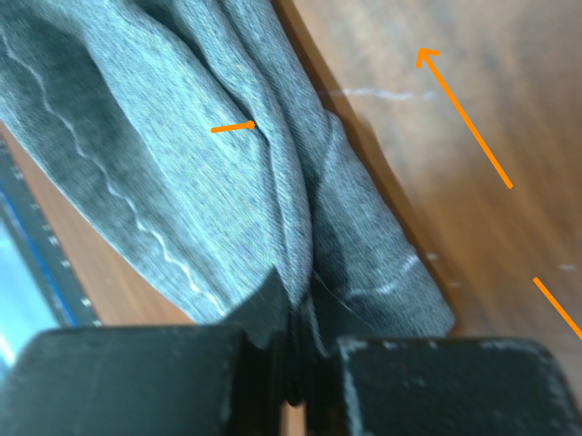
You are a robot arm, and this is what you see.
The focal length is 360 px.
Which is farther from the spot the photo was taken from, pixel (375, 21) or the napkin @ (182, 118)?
The napkin @ (182, 118) lies farther out.
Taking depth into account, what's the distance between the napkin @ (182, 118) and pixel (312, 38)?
Roughly 0.060 metres in a straight line.
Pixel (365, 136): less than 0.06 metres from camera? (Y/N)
N.
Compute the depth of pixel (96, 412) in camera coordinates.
Approximately 0.030 metres.
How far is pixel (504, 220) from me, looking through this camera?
About 0.104 metres from the camera.
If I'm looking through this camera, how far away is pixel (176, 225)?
Somewhere near 0.175 metres.
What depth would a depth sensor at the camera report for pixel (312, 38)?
It's about 0.118 metres away.
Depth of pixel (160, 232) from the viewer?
I'd say 0.179 metres.
